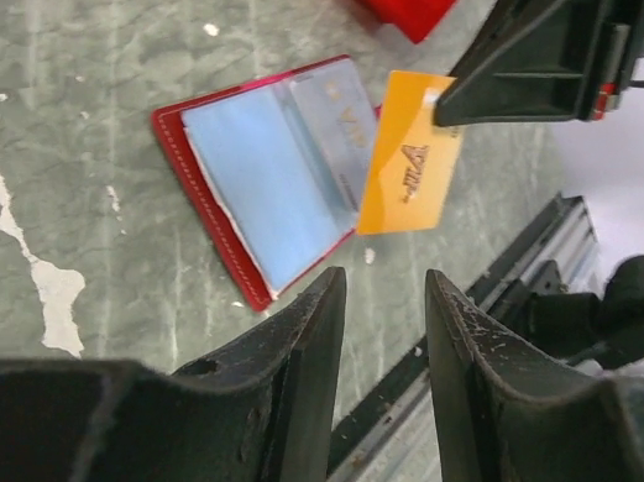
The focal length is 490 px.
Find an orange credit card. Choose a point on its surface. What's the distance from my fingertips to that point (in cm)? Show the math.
Where the fingertips would meet: pixel (393, 281), depth ≈ 14.9 cm
Orange credit card: pixel (417, 152), depth ≈ 24.5 cm
Ahead = object depth − fingertip depth = 24.5 − 14.9 = 9.6 cm
Right of the fingertips ≈ 1.3 cm
Down from the fingertips ≈ -5.3 cm
Total distance = √(ahead² + right² + down²) = √(9.6² + 1.3² + (-5.3)²) = 11.0 cm
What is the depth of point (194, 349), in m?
0.085
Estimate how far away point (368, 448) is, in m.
0.296
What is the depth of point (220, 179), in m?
0.226
